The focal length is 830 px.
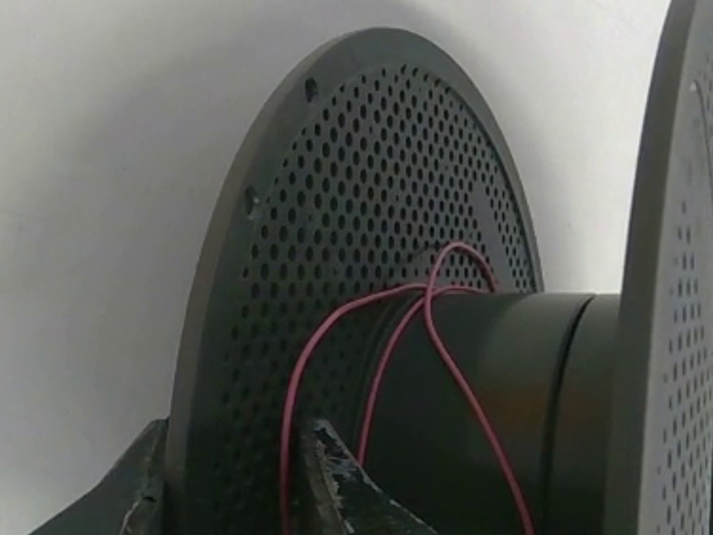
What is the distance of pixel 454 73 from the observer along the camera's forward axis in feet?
0.692

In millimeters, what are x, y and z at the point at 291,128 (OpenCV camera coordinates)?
(-13, -26, 155)

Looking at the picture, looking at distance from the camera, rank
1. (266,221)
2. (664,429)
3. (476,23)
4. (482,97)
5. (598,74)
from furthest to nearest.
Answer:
(598,74), (476,23), (482,97), (266,221), (664,429)

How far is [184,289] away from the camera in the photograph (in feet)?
0.611

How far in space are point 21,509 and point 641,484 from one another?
4.77 inches

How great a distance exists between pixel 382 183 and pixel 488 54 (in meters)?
0.083

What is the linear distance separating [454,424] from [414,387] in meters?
0.012

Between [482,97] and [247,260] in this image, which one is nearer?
[247,260]

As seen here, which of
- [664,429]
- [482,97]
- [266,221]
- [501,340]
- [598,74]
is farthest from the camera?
[598,74]

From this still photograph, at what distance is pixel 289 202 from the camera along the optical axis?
15.3 cm

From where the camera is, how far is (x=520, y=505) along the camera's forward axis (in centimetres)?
15.2

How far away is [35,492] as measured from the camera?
165mm

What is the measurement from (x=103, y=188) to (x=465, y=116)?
0.093 m

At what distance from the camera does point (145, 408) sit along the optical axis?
0.181 meters

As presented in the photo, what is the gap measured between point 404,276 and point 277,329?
0.047 metres

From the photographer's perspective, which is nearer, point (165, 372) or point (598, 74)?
point (165, 372)

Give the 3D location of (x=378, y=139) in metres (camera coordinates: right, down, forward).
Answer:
(0.004, -0.027, 0.182)

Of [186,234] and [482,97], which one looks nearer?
[186,234]

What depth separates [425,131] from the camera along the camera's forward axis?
0.199 m

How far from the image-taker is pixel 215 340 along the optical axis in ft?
0.439

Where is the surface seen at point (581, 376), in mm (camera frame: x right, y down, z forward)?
(42, 21, 160)

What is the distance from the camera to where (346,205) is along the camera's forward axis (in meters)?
0.172

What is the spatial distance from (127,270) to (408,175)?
0.067 meters
